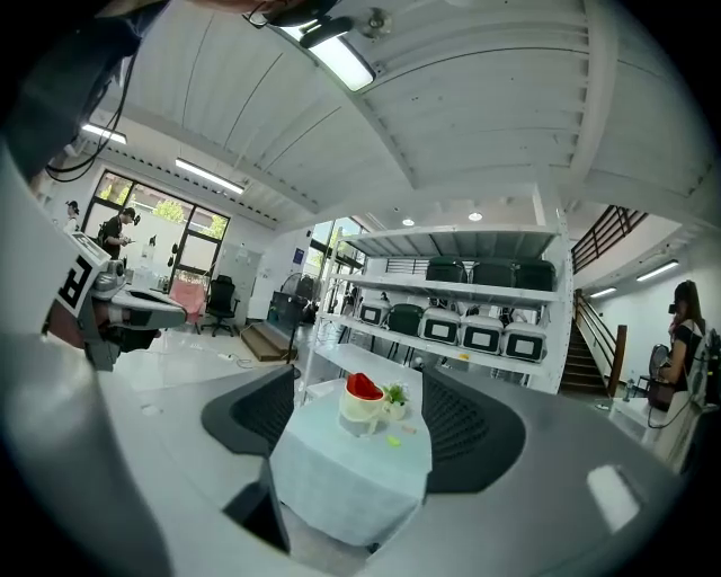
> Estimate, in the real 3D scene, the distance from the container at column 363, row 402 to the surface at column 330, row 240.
About 6.07 m
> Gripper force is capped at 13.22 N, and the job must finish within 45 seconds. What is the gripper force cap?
13.22 N
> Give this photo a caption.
A wide fisheye view of a bright workspace with a cloth-covered table in front of white storage shelves.
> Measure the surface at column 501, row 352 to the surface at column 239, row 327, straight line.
About 4.44 m
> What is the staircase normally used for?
It is used for walking up or down between floors.
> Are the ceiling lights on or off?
They are on.
